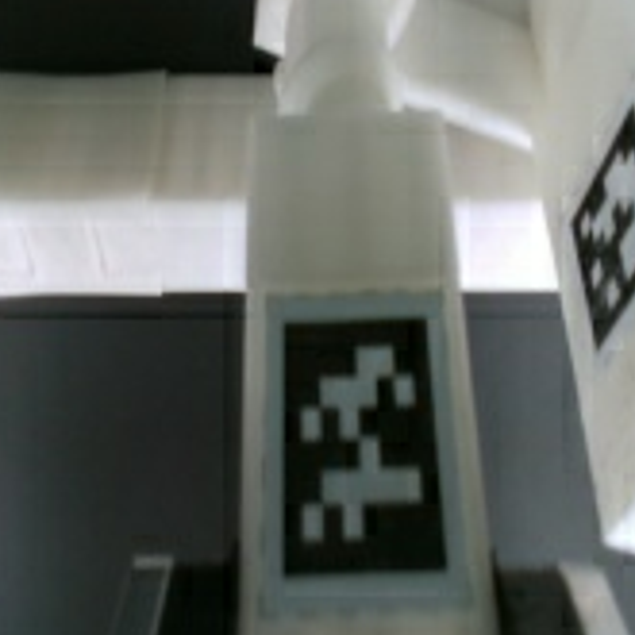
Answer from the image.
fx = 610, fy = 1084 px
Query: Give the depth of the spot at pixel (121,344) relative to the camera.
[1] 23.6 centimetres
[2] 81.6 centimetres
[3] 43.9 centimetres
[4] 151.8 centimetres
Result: 1
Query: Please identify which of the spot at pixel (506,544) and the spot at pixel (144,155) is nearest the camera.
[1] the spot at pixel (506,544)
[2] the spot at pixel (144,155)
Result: 2
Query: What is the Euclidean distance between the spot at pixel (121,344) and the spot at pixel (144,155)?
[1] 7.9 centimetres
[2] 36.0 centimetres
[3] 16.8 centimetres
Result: 1
